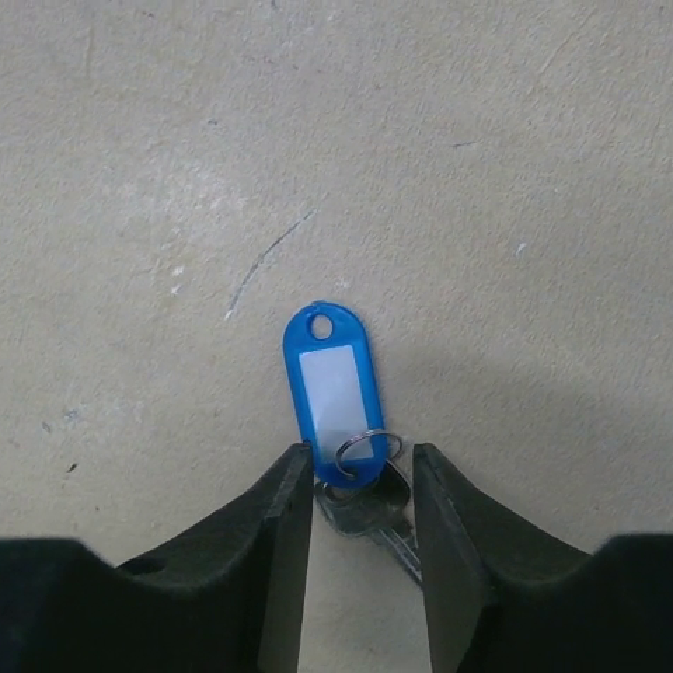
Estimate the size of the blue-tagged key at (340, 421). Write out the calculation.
Real size ≈ 4.8 cm
Edge pixels: (316, 303), (354, 487)
Size in pixels = √((354 − 316)² + (487 − 303)²) = 188 px
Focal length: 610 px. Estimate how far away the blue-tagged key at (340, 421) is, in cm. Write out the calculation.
Depth = focal length × real size / size in pixels = 610 × 4.8 / 188 = 15.6 cm
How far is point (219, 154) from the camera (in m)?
0.154
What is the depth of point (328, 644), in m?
0.173
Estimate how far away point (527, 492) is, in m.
0.162
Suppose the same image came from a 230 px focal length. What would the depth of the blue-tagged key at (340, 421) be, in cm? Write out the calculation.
Depth = focal length × real size / size in pixels = 230 × 4.8 / 188 = 5.9 cm
